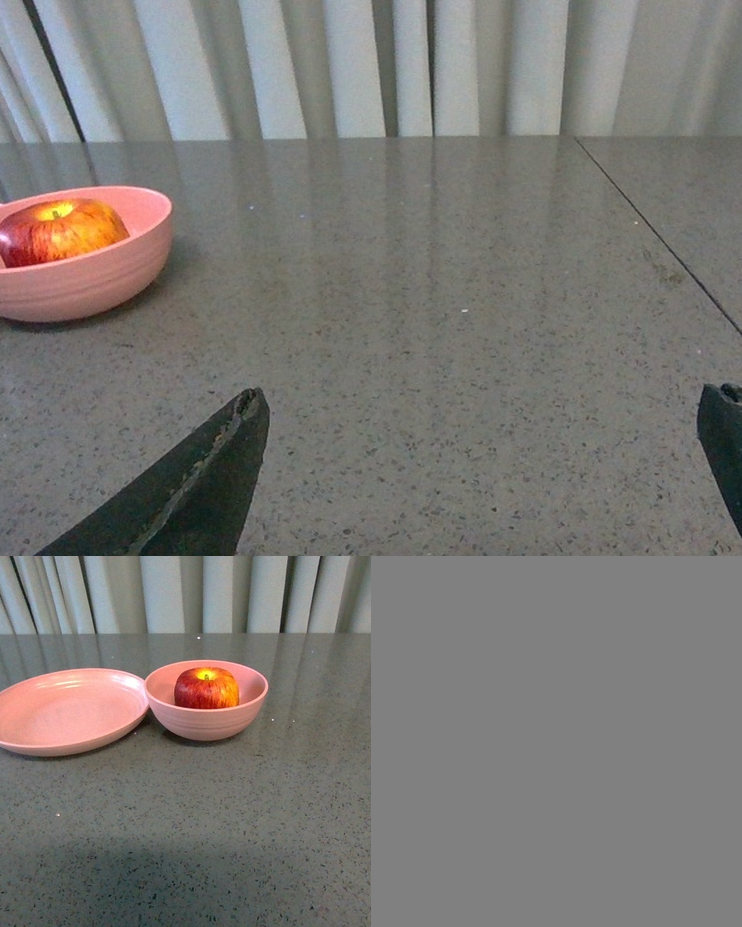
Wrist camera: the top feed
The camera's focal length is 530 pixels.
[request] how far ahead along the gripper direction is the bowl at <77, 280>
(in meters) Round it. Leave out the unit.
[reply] 0.18
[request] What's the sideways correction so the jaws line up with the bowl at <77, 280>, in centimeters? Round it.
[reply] left 21
